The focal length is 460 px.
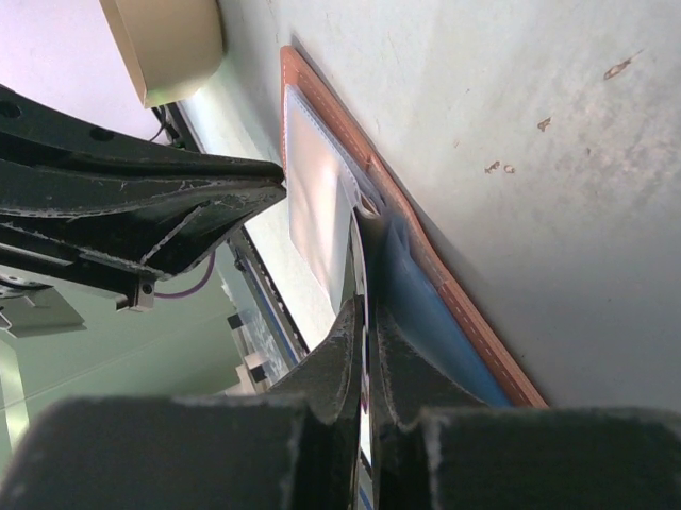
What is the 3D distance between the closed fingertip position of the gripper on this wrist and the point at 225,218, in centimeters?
11.1

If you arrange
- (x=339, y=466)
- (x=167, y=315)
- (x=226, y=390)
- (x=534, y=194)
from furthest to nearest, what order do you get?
1. (x=226, y=390)
2. (x=167, y=315)
3. (x=534, y=194)
4. (x=339, y=466)

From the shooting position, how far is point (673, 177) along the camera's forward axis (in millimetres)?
57

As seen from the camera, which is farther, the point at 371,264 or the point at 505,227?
the point at 371,264

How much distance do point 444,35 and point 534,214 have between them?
0.038 metres

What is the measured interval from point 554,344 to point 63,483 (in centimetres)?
8.6

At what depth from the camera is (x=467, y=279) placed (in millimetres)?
112

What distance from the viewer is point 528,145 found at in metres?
0.078

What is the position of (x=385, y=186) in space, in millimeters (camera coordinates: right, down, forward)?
(13, -19, 128)

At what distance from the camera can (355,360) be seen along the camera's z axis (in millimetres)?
95

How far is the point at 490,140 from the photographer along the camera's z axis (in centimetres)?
8.6

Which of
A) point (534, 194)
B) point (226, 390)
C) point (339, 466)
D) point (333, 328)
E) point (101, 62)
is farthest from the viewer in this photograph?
point (226, 390)

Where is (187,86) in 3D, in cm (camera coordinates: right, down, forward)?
(-8.2, -9.2, 25.4)

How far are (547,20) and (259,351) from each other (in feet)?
2.745

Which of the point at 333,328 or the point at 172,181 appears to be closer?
the point at 333,328

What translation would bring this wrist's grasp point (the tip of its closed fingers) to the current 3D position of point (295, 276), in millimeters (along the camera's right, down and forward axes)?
(-38, -3, 156)

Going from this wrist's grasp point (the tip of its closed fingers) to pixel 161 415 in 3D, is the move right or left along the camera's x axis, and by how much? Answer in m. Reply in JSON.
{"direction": "left", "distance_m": 0.022}

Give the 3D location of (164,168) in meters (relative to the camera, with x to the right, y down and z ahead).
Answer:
(-0.078, -0.038, 0.209)

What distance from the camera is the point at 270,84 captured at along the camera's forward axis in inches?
7.80

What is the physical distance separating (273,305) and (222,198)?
0.751 ft

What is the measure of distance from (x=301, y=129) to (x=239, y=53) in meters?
0.092

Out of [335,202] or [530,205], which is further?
[335,202]

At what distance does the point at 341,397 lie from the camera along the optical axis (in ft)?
0.241

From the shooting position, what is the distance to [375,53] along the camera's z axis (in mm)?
112

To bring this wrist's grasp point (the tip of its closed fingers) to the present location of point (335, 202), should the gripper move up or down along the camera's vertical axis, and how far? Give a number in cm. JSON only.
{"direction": "up", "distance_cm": 3.4}

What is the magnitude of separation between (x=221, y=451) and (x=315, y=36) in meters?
0.134

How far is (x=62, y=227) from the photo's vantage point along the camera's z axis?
0.205 metres
